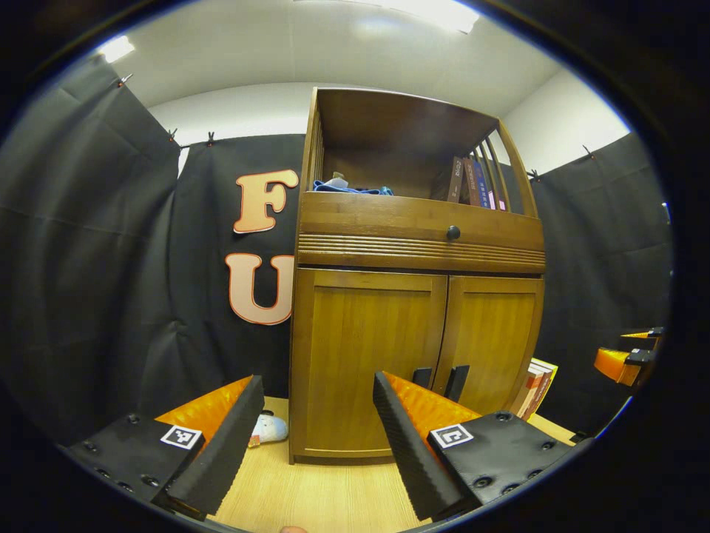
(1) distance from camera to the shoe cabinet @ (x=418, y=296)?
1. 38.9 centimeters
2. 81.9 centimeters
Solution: 1.
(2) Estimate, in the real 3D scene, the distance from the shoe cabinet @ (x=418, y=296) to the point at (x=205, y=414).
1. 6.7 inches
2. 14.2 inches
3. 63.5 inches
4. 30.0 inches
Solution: 2.
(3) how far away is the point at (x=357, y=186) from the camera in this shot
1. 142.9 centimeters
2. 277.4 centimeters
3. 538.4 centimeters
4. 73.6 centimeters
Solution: 4.
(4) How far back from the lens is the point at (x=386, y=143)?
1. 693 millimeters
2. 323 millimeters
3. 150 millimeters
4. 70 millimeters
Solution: 1.
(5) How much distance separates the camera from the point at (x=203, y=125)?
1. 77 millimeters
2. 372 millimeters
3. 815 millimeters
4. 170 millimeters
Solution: 3.
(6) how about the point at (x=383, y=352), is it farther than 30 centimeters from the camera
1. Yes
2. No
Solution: 1.
